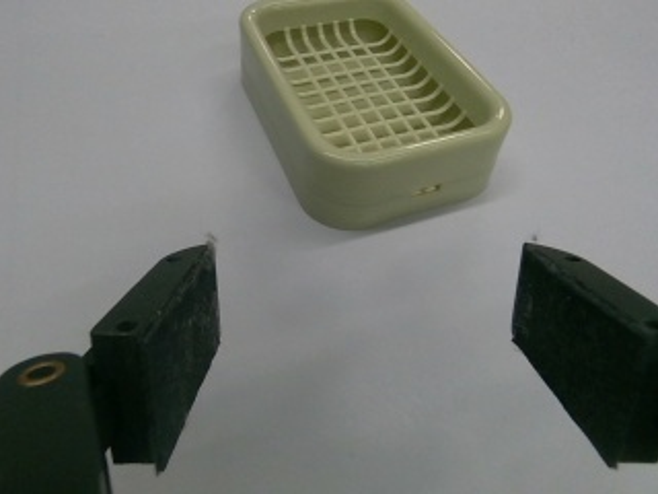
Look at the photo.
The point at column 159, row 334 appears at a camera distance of 7.0 cm.
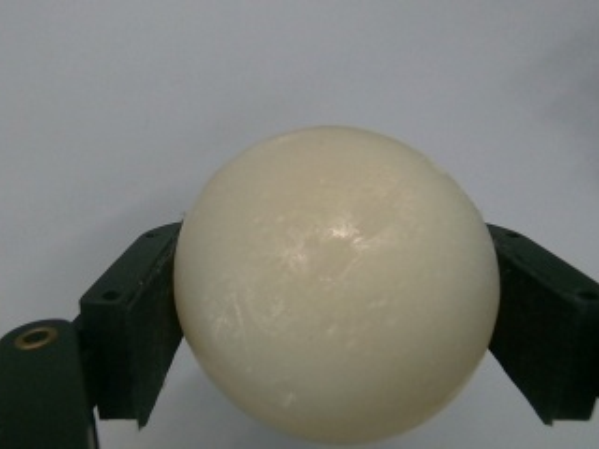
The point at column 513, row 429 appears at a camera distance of 15.7 cm.
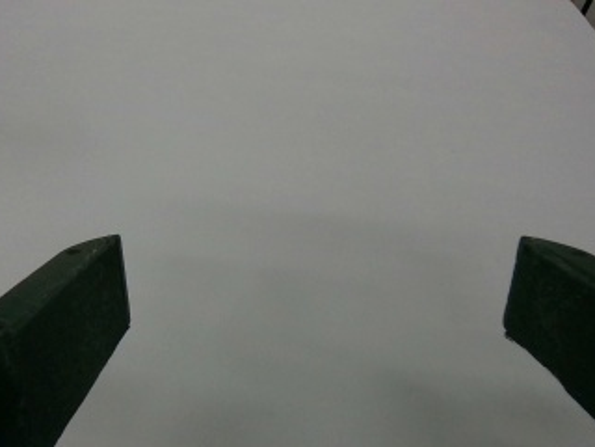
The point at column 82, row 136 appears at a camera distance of 19.7 cm.
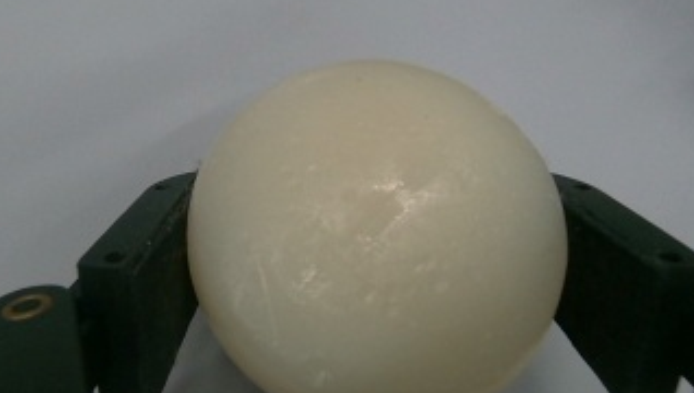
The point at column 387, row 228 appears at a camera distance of 7.0 cm.
